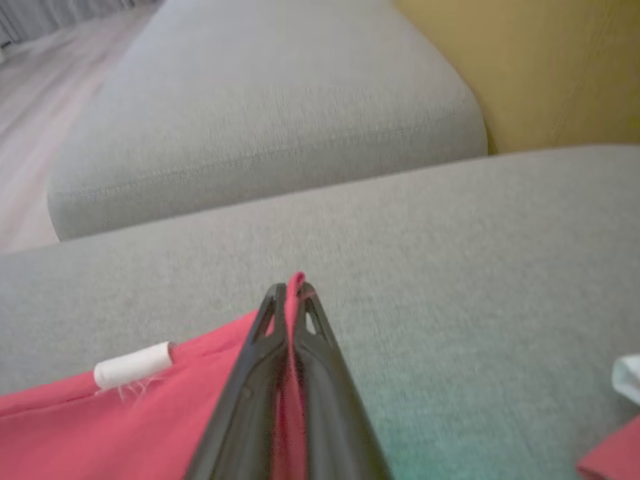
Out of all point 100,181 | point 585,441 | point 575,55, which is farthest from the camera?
point 100,181

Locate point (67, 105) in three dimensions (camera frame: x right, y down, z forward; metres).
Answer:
(-1.189, -0.642, 1.459)

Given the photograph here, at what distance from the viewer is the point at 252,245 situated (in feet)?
0.706

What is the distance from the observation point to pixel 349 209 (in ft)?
0.774

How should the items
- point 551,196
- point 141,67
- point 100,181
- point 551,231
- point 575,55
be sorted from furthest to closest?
point 141,67
point 100,181
point 575,55
point 551,196
point 551,231

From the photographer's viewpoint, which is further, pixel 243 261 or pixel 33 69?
pixel 33 69

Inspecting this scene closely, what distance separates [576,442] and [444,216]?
0.133m

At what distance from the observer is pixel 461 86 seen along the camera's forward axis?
0.404 meters

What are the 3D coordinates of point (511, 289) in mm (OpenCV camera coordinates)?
(95, 25, 170)

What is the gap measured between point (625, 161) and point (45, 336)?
0.406 metres

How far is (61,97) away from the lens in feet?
5.070

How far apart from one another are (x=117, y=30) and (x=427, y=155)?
2.851m

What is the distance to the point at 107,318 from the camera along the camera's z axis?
0.177m

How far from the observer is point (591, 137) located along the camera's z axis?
0.351m

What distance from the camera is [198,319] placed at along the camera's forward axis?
170 millimetres

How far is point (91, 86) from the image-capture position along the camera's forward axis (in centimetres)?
158.2

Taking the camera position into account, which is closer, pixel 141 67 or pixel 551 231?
pixel 551 231

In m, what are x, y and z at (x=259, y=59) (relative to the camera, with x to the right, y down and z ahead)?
(-0.081, -0.239, 0.447)

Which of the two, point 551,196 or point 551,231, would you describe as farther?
point 551,196

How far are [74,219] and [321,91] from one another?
0.328 meters

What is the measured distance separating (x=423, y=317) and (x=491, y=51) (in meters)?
0.375

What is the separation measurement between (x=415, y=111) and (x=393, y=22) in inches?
9.50

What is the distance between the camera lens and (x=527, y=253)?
0.188 metres
